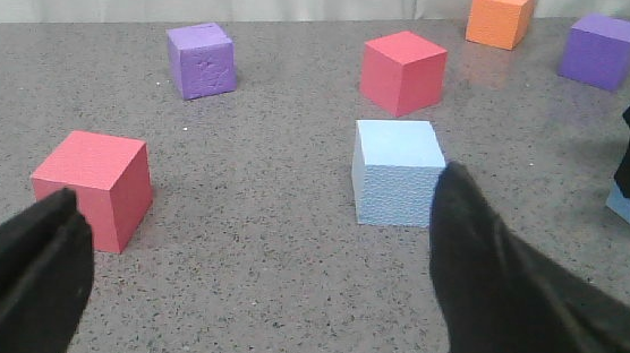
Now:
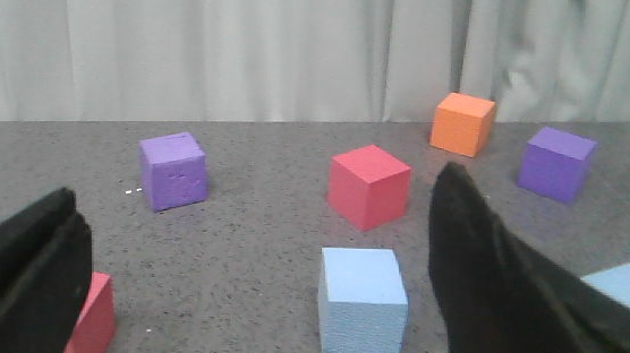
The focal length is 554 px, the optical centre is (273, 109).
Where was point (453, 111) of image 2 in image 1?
[491, 0]
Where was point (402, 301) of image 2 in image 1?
[441, 164]
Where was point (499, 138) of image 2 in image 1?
[538, 32]
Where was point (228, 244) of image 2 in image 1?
[260, 128]
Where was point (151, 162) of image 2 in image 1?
[178, 48]
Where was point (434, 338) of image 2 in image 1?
hidden
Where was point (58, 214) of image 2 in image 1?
on the gripper
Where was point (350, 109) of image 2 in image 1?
[381, 6]
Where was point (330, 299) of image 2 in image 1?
[366, 163]
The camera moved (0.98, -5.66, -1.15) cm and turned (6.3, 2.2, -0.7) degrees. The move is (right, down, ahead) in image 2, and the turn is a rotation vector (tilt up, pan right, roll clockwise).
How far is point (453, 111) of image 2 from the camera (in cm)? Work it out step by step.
In image 1: (491, 0)
Lens distortion: small
With the camera's turn undone = (491, 0) rotated by (-6.3, -2.2, 0.7) degrees = (465, 66)
Shift in y = 66 - 111 = -45 px
Pixels from centre = 66 - 109 = -43 px
Depth = (focal length × move down - pixels from centre × move ahead) / shift = (554 × (-5.66) - (-43) × (-1.15)) / (-45) = (-3135.64 - 49.45) / (-45) = -3185.09 / (-45) = 70.8 cm
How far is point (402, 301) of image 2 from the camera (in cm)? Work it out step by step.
In image 1: (441, 164)
Lens distortion: small
With the camera's turn undone = (441, 164) rotated by (-6.3, -2.2, 0.7) degrees = (420, 227)
Shift in y = 227 - 301 = -74 px
Pixels from centre = 227 - 109 = 118 px
Depth = (focal length × move down - pixels from centre × move ahead) / shift = (554 × (-5.66) - 118 × (-1.15)) / (-74) = (-3135.64 - (-135.7)) / (-74) = -2999.94 / (-74) = 40.5 cm
